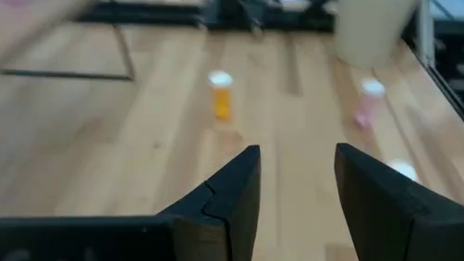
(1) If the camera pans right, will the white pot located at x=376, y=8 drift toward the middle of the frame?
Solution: yes
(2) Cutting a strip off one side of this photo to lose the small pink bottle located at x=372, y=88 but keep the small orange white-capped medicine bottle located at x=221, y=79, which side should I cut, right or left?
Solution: right
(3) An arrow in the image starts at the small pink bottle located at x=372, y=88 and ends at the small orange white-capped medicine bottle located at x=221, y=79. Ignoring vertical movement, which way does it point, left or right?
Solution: left
